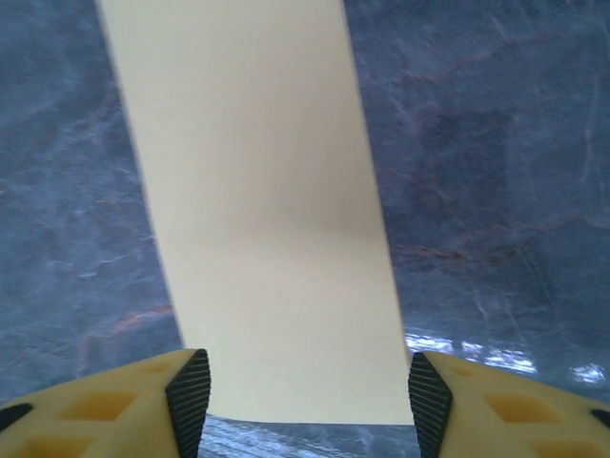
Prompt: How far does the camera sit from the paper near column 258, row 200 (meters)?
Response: 0.139m

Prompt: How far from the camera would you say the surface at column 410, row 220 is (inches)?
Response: 4.7in

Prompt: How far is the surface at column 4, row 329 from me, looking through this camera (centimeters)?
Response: 21.8cm

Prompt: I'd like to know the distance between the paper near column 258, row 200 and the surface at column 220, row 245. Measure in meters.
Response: 0.026m

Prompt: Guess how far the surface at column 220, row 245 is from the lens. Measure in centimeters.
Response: 14.9cm

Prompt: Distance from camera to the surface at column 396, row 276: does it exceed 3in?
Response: yes

